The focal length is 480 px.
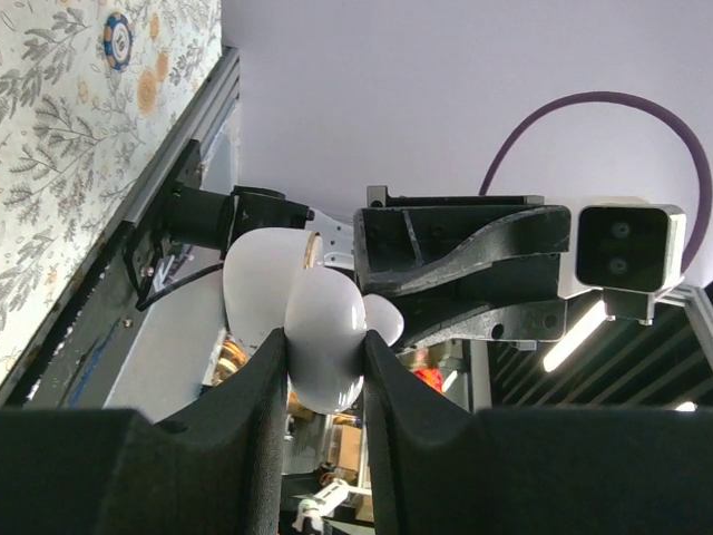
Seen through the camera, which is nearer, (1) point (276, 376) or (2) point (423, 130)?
(1) point (276, 376)

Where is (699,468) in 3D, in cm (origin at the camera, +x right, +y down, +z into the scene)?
(2.3, 1.4, 3.3)

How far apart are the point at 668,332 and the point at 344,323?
10.456 ft

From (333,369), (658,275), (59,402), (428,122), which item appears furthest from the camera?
(428,122)

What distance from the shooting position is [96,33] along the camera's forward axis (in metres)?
0.326

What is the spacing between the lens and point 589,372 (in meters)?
3.368

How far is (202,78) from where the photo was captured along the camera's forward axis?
1.863 ft

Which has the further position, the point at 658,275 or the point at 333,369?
the point at 658,275

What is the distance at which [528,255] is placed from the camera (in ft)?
0.768

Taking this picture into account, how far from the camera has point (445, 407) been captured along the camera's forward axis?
8.5 centimetres

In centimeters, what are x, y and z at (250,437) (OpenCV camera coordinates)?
(-1.6, 2.5, 7.0)

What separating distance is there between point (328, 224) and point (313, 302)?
0.405 m

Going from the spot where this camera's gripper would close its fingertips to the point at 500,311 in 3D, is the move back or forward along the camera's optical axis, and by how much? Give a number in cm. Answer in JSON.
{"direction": "forward", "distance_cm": 7.1}

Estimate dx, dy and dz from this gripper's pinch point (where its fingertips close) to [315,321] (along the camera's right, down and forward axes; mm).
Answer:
(-2, -6, -23)

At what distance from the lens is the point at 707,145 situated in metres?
0.753

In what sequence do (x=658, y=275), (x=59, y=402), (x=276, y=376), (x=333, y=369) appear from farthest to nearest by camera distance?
(x=59, y=402) > (x=658, y=275) > (x=333, y=369) > (x=276, y=376)

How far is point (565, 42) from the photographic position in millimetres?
665

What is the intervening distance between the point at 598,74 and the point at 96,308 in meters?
0.707

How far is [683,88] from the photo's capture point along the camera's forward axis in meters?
0.695

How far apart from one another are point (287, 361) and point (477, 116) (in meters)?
0.713

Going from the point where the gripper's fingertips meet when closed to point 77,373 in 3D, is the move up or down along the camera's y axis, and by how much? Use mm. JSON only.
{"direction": "down", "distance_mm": 69}

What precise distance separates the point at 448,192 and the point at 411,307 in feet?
2.317

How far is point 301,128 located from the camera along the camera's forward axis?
0.800 meters

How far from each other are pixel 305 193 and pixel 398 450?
856mm

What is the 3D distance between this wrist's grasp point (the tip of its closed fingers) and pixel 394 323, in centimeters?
2.4

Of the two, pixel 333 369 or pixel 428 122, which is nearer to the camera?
pixel 333 369

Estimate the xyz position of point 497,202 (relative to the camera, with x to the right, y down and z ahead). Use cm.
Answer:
(7.0, -3.3, 24.4)
